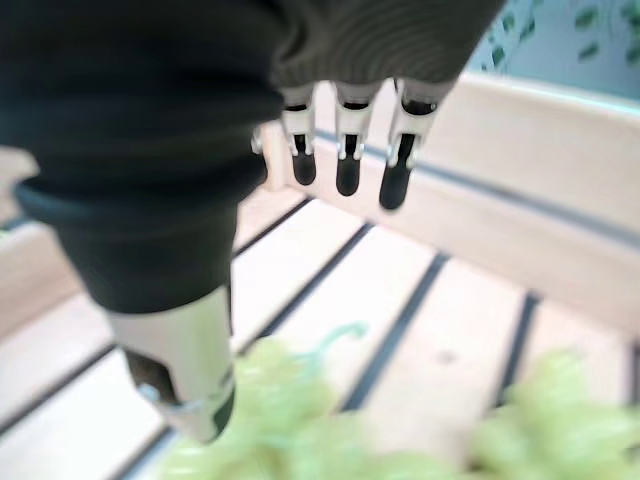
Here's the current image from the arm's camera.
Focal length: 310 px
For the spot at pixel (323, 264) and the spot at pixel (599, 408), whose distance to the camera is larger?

spot at pixel (323, 264)

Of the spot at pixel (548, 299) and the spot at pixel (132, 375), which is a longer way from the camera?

spot at pixel (548, 299)

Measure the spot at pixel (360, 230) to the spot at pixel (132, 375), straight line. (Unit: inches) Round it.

10

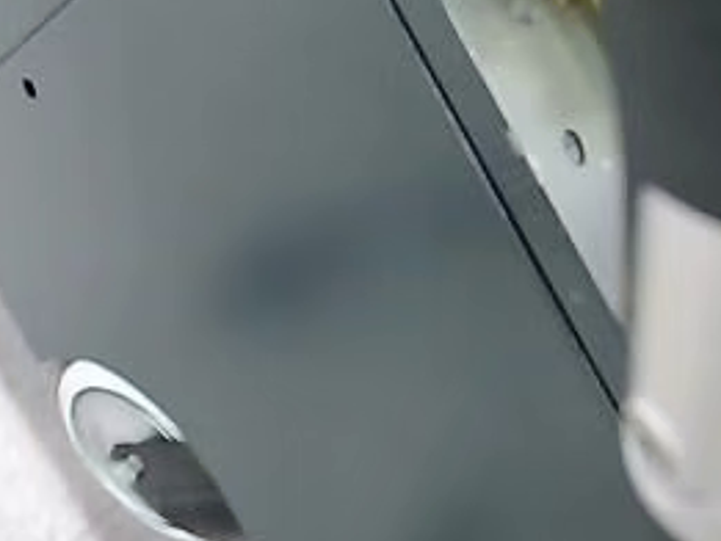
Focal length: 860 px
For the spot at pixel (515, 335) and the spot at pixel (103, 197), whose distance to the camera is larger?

spot at pixel (103, 197)

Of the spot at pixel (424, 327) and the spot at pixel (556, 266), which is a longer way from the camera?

spot at pixel (424, 327)

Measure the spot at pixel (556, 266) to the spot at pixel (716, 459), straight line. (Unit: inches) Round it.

8

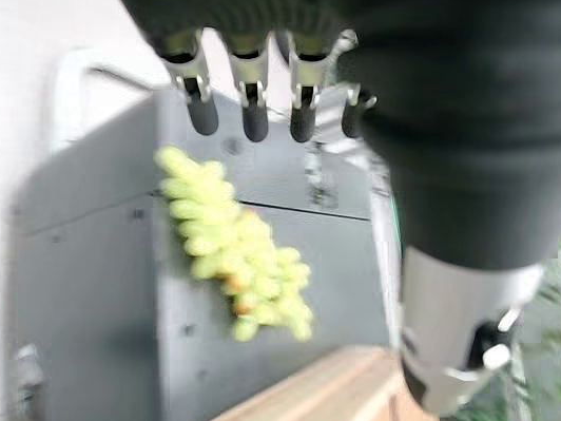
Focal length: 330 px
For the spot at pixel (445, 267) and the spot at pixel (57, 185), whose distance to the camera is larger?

spot at pixel (57, 185)

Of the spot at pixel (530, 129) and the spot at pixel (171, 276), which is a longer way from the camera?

spot at pixel (171, 276)

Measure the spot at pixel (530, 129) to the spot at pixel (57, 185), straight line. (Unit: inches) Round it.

22

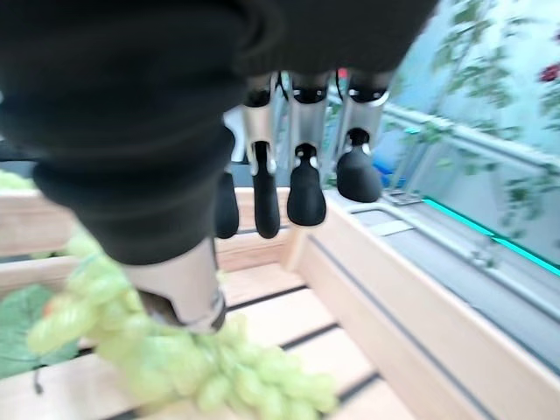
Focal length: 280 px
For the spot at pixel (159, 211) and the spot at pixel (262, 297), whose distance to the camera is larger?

spot at pixel (262, 297)

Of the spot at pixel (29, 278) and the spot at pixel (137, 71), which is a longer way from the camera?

spot at pixel (29, 278)

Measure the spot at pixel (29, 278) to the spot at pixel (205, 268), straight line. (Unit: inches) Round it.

10

